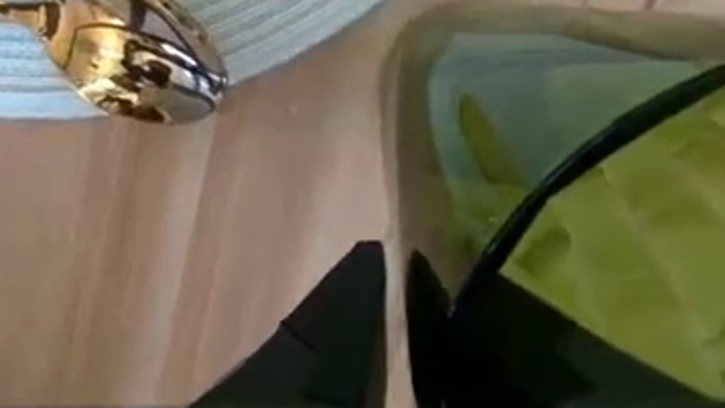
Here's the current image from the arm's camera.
How much distance separates the camera from point <293, 61>? Report lengths in millimetres.
Answer: ~220 mm
Quick one: depth of point <198, 352>? Report lengths in millimetres.
Answer: ~260 mm
What's the distance from my viewpoint to point <25, 102>? Report lengths in millimetres.
Answer: ~214 mm
Depth-wise, point <482, 283> or point <650, 11>: which comes first?
Answer: point <482, 283>
